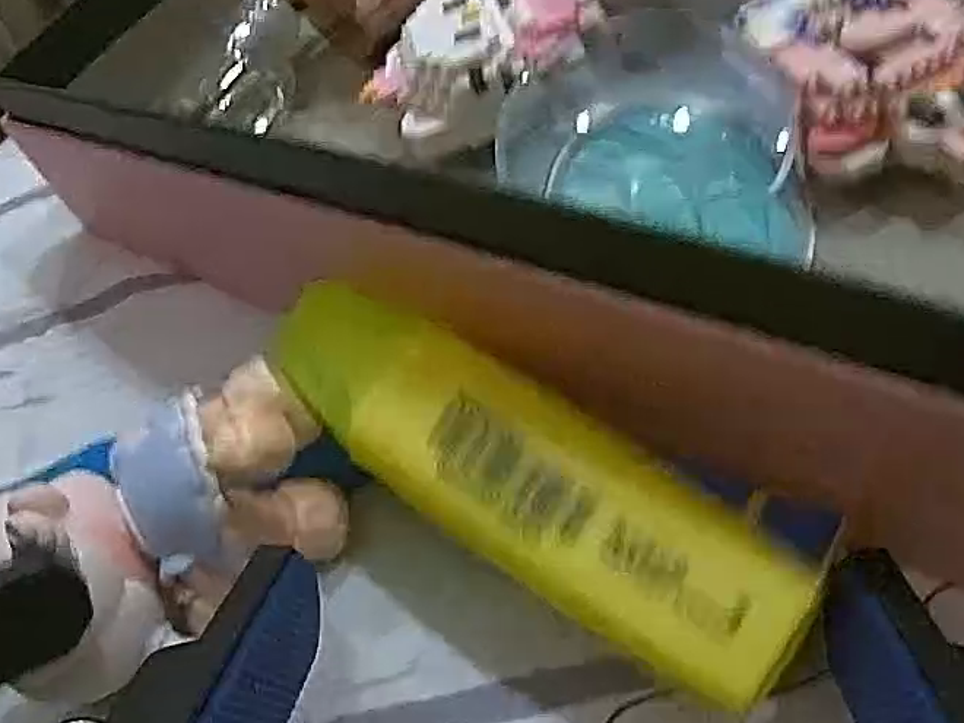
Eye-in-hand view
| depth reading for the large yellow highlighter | 12.4 cm |
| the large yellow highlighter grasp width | 2.4 cm |
